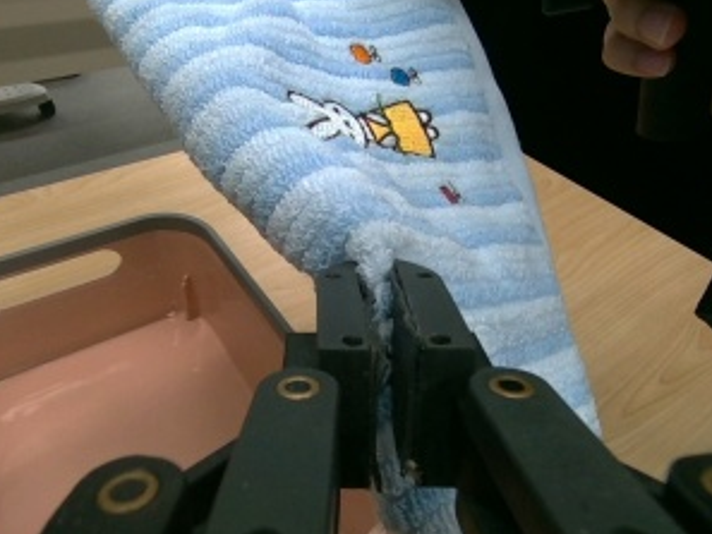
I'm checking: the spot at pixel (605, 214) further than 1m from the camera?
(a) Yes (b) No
(b) No
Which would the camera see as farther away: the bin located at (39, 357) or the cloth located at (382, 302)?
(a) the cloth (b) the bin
(b) the bin
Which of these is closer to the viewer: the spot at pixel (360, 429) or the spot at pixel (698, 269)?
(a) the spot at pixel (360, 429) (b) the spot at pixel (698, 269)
(a) the spot at pixel (360, 429)
